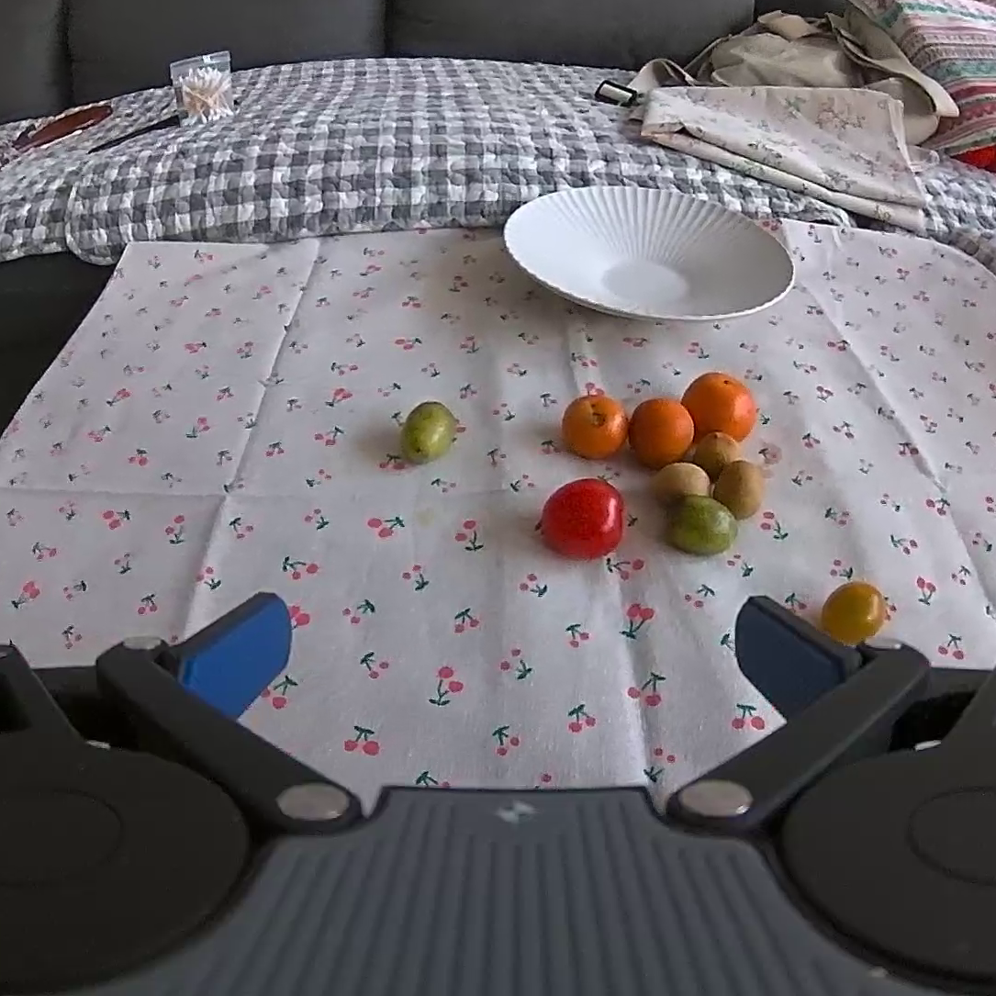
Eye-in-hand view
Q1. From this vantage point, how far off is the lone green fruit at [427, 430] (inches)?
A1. 13.9 in

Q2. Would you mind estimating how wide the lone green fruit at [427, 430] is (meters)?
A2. 0.030 m

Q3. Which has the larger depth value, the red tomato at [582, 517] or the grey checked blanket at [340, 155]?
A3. the grey checked blanket

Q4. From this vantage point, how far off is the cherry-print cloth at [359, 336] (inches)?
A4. 17.7 in

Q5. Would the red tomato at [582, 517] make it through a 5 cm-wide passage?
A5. yes

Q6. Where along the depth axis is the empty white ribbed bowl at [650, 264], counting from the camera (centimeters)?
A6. 52.1 cm

